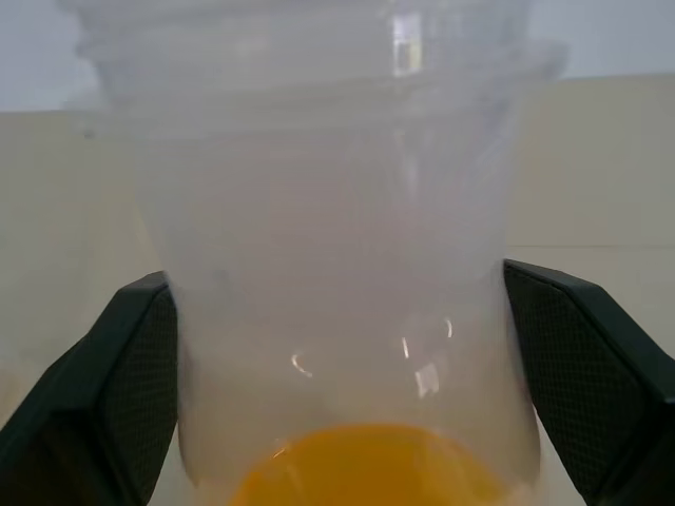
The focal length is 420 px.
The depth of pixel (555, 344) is 7cm.
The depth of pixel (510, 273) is 8cm.
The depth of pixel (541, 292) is 8cm.
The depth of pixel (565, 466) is 7cm.
